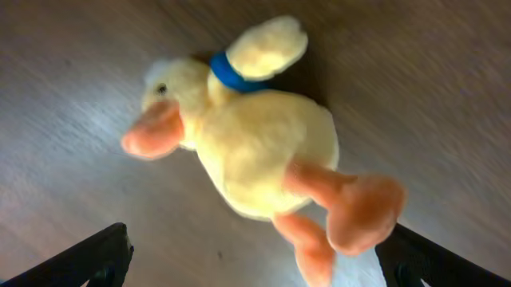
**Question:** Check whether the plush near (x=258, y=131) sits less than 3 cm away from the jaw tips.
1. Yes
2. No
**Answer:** 2.

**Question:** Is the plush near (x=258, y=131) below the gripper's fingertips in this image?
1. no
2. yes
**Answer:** 1.

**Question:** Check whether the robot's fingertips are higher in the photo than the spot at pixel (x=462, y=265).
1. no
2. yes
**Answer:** 2.

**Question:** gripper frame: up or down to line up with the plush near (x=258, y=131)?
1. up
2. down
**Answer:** 1.

